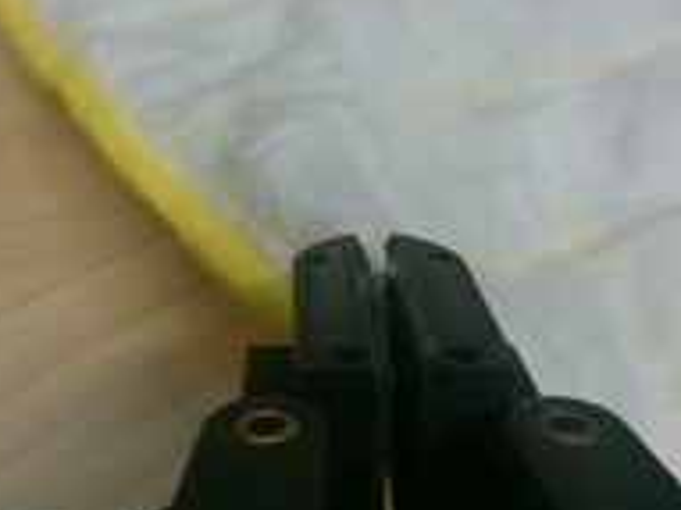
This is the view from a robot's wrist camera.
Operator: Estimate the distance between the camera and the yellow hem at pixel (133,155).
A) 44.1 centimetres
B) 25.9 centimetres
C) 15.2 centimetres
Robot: C) 15.2 centimetres
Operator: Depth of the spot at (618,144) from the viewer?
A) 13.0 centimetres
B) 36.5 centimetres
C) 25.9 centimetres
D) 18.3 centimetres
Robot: D) 18.3 centimetres
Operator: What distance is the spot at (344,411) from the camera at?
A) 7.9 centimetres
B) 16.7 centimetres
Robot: A) 7.9 centimetres
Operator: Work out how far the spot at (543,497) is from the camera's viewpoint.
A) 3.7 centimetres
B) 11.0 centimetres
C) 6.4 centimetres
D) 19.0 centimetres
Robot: C) 6.4 centimetres
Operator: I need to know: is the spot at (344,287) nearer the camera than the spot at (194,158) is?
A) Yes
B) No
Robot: A) Yes
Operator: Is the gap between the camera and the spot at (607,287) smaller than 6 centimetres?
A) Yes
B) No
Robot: B) No
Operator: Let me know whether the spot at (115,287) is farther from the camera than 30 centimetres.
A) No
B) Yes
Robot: A) No
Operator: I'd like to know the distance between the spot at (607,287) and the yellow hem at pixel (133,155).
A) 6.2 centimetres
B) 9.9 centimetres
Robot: B) 9.9 centimetres
